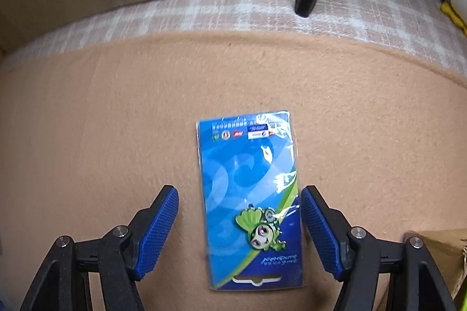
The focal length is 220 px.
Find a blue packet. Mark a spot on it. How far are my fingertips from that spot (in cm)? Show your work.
Where the fingertips would meet: pixel (239, 191), depth ≈ 12.9 cm
Blue packet: pixel (247, 156), depth ≈ 12.7 cm
Ahead = object depth - fingertip depth = 12.7 - 12.9 = -0.2 cm
Right of the fingertips ≈ 0.5 cm
Down from the fingertips ≈ -2.3 cm
Straight-line distance = sqrt(ahead^2 + right^2 + down^2) = sqrt((-0.2)^2 + 0.5^2 + (-2.3)^2) = 2.4 cm
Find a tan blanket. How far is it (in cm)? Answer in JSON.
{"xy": [402, 144], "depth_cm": 12.0}
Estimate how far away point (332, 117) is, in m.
0.133
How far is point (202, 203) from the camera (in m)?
0.133
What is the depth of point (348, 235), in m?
0.072
